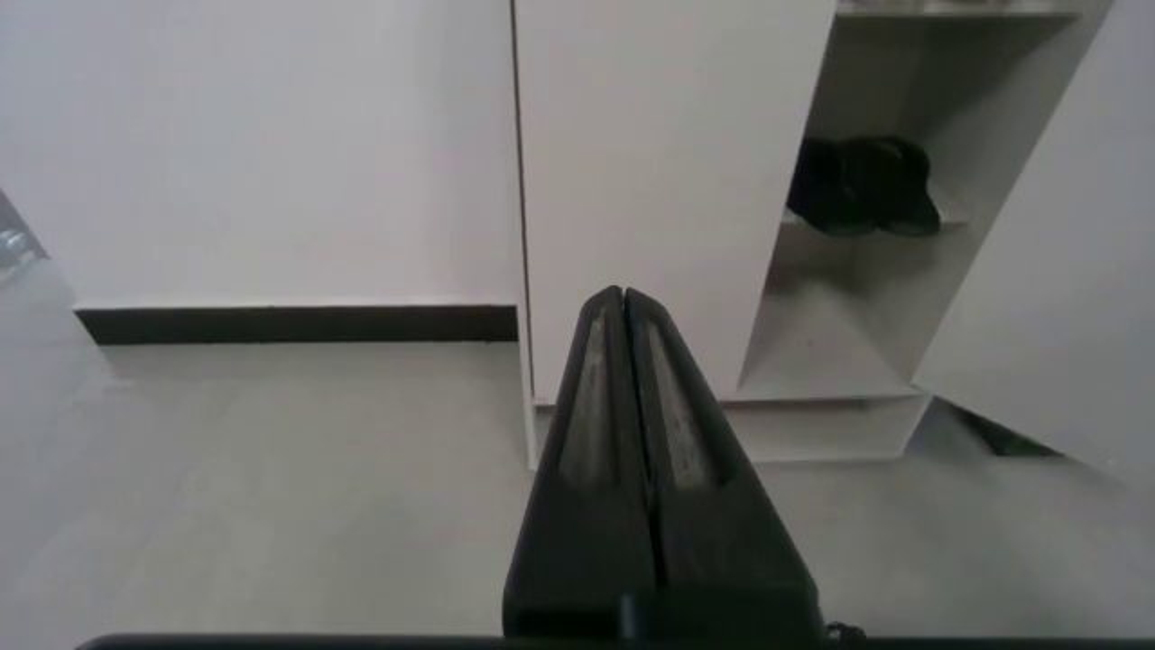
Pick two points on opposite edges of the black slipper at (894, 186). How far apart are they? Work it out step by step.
True size ≈ 8.0 cm
Opposite edges: (854, 195), (926, 180)
Apparent size = √((926 - 854)² + (195 - 180)²) = 74 px
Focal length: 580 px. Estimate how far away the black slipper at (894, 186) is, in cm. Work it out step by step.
Depth = focal length × true size / apparent size = 580 × 8.0 / 74 = 62.7 cm
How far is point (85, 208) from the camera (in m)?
0.787
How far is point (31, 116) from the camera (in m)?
0.711
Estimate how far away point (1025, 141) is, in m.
0.536
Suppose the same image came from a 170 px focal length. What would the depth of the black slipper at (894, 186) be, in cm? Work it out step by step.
Depth = focal length × true size / apparent size = 170 × 8.0 / 74 = 18.4 cm
